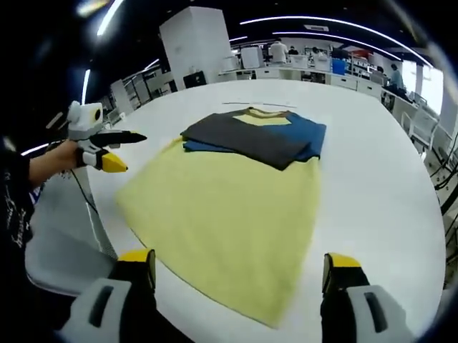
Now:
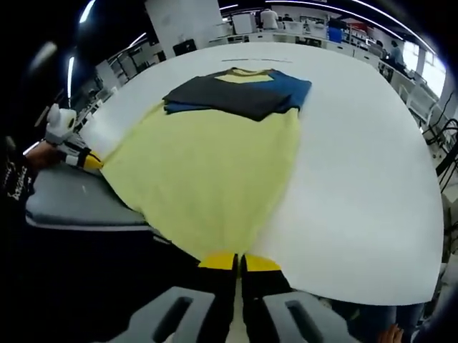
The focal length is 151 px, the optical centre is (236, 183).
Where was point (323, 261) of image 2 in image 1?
out of view
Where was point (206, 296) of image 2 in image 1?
on the gripper
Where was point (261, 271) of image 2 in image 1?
on the gripper
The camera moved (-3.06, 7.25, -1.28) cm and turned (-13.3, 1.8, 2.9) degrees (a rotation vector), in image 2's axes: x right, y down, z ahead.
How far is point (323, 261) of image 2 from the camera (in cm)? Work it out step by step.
Match in image 1: out of view, so can't triangulate
Depth ~ 10.7 cm
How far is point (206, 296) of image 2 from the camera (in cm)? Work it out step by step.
Match in image 1: it moves with the camera, so can't triangulate
Depth ~ 5.5 cm
